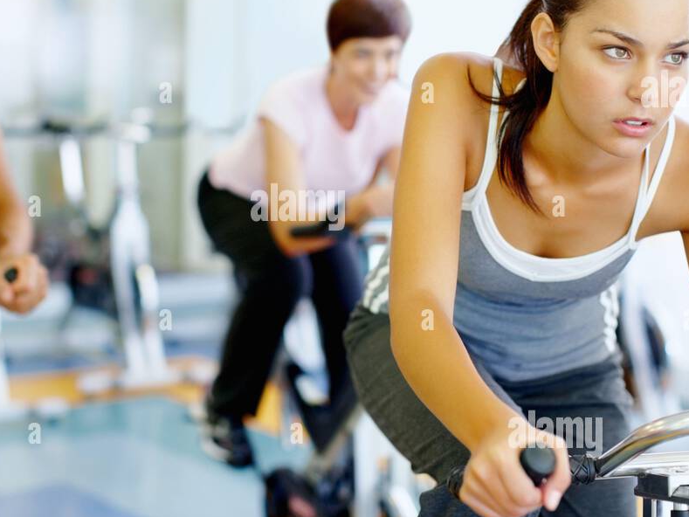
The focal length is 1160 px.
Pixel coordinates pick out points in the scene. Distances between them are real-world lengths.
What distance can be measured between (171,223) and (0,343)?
226 cm

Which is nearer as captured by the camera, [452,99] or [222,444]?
[452,99]

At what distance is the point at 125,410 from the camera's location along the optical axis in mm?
4444

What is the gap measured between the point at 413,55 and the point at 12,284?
128 cm

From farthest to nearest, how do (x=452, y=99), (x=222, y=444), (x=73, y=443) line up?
(x=73, y=443)
(x=222, y=444)
(x=452, y=99)

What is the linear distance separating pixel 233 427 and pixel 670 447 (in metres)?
1.39

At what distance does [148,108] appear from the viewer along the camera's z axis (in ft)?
21.2

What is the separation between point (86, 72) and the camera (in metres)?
6.14

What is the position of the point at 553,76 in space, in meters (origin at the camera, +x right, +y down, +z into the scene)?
(0.28, -0.24, 1.55)

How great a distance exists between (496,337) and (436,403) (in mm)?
320

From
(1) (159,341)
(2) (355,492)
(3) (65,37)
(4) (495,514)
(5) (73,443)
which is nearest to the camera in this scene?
(4) (495,514)

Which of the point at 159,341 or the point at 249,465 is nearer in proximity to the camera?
the point at 249,465

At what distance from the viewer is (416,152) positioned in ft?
4.75

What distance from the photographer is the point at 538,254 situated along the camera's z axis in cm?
159

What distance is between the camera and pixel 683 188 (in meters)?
1.58

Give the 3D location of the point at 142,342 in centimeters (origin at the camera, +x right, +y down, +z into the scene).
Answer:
(-83, 35, 475)

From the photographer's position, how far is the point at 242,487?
3487mm

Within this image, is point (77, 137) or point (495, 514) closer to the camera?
point (495, 514)

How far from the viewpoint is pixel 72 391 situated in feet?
15.4

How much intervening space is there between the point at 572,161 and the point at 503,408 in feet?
1.40

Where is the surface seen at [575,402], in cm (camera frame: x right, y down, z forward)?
(34, 21, 173)

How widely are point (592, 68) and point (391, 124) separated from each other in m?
1.55

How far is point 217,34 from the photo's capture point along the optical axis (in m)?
6.45
